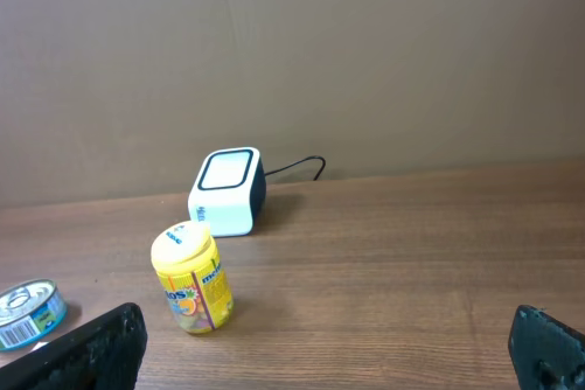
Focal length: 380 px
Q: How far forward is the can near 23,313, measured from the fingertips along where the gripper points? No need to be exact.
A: 8 inches
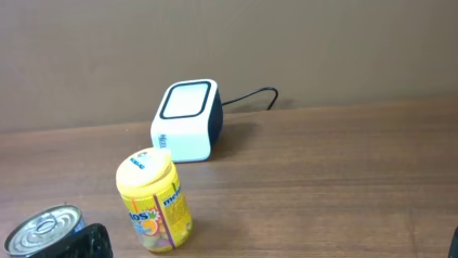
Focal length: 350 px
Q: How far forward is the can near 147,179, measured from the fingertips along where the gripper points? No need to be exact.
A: 8 inches
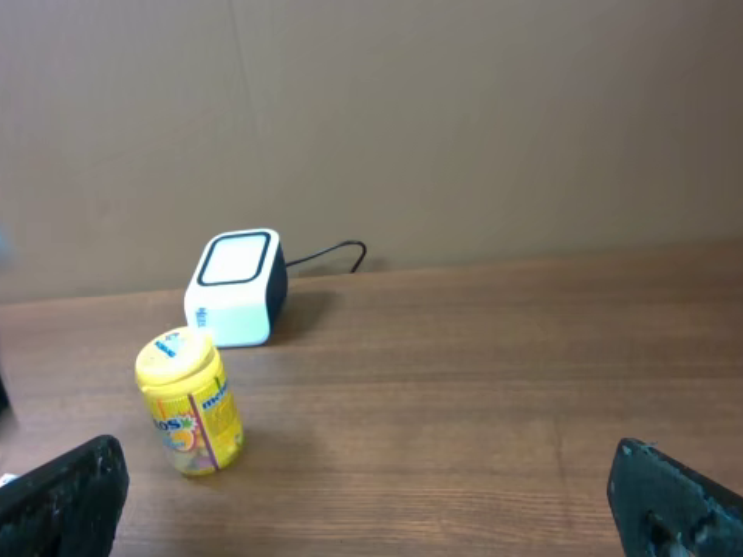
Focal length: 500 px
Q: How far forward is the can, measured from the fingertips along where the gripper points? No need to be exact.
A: 8 inches
